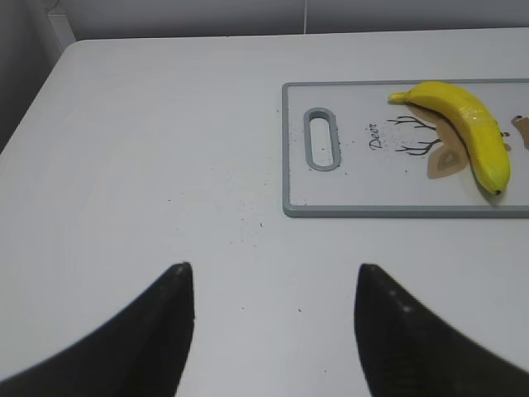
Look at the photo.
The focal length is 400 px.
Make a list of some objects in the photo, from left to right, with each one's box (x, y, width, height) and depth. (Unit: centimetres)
- gray cutting board: [282, 79, 247, 139]; 46.5 cm
- yellow banana: [389, 81, 121, 113]; 44.6 cm

